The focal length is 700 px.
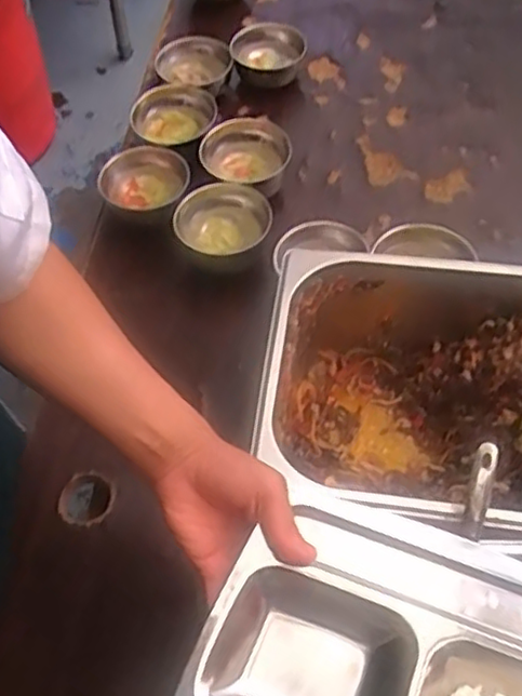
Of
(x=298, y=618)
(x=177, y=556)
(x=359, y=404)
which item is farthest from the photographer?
(x=359, y=404)

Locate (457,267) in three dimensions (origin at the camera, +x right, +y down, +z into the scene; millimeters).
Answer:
(192, -78, 705)

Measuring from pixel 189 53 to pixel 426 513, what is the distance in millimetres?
821

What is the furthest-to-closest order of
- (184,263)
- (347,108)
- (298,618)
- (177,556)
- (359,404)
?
(347,108) > (184,263) > (359,404) > (177,556) > (298,618)

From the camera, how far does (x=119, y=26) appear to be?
230.8cm

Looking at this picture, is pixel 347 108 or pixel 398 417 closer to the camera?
pixel 398 417

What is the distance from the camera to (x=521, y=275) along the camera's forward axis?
0.701 m

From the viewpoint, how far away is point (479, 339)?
735 mm

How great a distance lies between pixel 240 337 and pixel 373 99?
481 mm

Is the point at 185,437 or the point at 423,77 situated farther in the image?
the point at 423,77

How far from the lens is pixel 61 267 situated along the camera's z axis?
1.546ft

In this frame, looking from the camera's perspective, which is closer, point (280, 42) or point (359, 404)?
point (359, 404)

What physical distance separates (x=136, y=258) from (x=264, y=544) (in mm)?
503

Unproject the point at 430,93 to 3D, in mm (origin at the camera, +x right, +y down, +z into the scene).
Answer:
(257, -385, 1108)

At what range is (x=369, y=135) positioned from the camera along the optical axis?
104.8 centimetres

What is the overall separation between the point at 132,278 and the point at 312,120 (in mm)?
401

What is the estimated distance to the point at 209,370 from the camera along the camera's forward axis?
0.824m

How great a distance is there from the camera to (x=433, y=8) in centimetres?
119.4

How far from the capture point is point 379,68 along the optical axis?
112.3cm

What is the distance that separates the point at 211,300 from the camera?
0.849 metres

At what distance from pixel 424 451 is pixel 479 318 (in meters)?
0.148

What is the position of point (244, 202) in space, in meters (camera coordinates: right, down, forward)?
(-0.021, -0.182, 0.898)

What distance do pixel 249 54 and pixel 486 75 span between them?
0.359 metres
